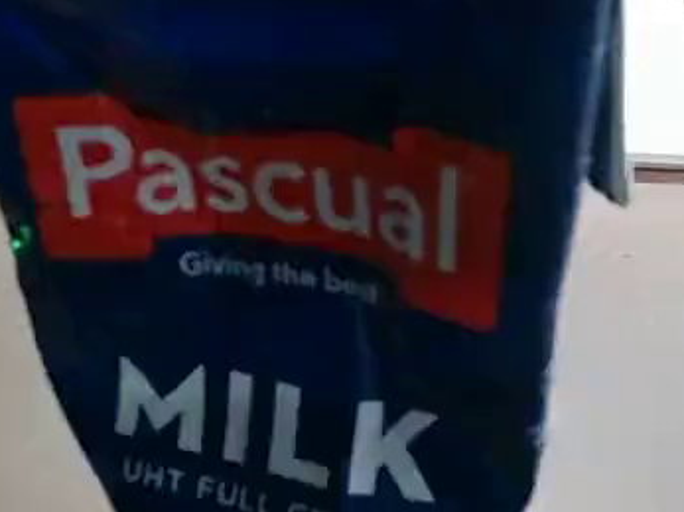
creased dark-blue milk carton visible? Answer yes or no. Yes
